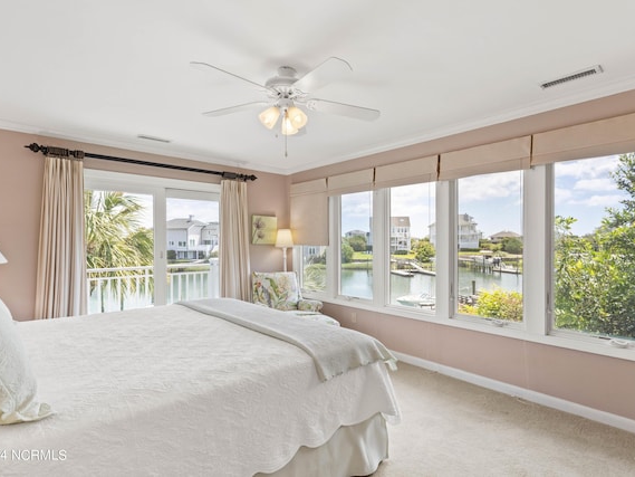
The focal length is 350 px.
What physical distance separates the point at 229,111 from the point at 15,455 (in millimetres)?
1990

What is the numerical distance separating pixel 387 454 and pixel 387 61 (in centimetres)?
246

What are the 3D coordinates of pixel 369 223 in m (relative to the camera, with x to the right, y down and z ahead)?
(0.67, -0.19, 4.43)

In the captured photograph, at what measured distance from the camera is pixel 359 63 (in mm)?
2208

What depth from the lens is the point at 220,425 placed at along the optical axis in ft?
4.65

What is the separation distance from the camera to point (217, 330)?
2.32 meters

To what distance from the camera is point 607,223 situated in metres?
2.62

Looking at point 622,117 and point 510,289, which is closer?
point 622,117

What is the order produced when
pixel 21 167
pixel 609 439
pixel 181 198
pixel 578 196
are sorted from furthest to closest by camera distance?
pixel 181 198 → pixel 21 167 → pixel 578 196 → pixel 609 439

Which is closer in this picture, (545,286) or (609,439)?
(609,439)

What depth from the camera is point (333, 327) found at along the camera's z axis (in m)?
2.24

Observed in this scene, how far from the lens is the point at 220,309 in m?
2.82

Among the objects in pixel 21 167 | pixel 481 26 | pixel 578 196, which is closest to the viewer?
pixel 481 26

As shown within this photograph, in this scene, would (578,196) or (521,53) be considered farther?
(578,196)

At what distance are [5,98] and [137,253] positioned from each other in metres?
2.04

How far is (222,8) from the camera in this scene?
1705mm

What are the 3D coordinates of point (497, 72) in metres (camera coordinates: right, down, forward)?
(1.22, -1.13, 2.33)

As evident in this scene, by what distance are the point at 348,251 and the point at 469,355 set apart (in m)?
1.97

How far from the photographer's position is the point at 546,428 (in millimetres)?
2480

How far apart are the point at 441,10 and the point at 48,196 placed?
377cm

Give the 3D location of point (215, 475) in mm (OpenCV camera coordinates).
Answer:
(-391, 913, 1348)

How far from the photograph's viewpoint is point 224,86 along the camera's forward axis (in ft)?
8.36

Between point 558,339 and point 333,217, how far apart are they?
2.91 metres
